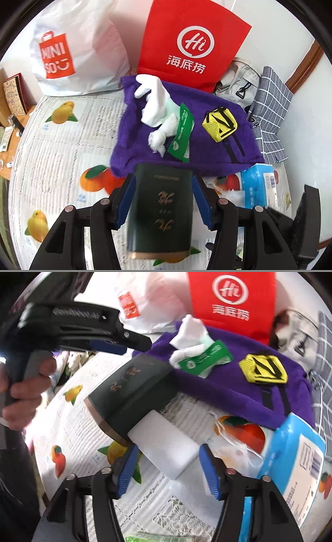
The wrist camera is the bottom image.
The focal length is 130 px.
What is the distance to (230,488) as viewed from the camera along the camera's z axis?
6.1cm

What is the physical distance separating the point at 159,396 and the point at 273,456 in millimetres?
167

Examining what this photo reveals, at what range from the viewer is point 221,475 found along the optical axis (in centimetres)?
7.2

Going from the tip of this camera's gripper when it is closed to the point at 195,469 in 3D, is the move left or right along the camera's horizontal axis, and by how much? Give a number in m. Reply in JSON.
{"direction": "right", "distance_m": 0.032}

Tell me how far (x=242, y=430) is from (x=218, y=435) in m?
0.038

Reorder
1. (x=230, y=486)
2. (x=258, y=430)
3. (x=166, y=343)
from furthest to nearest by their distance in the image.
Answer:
(x=166, y=343), (x=258, y=430), (x=230, y=486)

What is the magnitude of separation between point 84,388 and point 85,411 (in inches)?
3.24

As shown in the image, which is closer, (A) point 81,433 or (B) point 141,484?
(B) point 141,484

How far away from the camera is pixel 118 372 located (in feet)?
0.565

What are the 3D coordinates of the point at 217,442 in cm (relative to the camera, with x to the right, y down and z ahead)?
(6.5, 3.9, 16.0)

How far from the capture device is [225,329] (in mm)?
268

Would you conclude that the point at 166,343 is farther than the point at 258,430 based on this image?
Yes

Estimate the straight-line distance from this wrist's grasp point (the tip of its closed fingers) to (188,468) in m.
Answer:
0.045

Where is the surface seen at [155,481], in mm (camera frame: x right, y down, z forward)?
(-17, 87, 146)

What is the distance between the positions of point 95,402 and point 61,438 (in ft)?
0.544

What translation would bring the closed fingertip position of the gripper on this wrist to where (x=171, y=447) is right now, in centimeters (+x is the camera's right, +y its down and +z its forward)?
(0.1, 0.1, 0.9)

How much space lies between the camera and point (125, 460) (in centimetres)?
8.9

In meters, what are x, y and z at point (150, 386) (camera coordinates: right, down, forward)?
(-0.022, -0.032, 0.151)

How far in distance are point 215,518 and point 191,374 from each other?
0.654 feet

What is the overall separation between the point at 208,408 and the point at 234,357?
157 mm

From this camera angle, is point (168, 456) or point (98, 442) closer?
point (168, 456)

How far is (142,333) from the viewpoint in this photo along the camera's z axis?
1.199 ft

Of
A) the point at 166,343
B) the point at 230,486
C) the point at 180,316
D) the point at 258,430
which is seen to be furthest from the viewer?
the point at 180,316

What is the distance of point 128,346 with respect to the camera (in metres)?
0.112

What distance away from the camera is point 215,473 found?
7.5cm

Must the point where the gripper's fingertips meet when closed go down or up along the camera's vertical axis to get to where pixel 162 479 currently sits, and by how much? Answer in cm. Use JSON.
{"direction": "down", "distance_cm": 4.8}

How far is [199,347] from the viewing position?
228 mm
